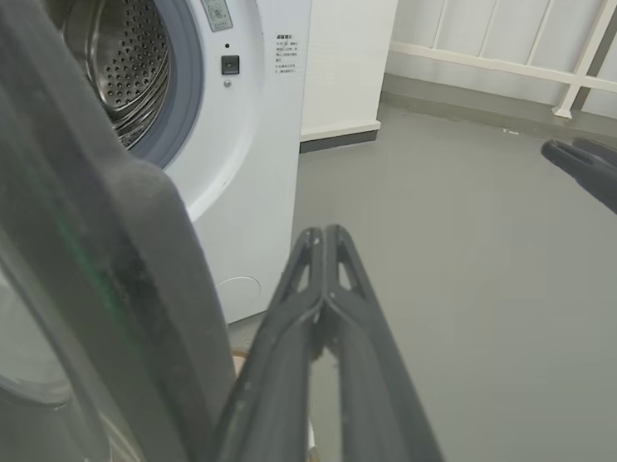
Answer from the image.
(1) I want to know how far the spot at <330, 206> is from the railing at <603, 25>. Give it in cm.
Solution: 140.1 cm
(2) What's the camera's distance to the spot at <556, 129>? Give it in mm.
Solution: 1655 mm
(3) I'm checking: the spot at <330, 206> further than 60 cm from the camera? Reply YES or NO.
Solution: YES
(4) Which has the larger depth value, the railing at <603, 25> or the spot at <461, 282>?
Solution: The railing at <603, 25>
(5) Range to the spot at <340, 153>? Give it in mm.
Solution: 1379 mm
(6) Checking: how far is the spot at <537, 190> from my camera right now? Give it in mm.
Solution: 1303 mm
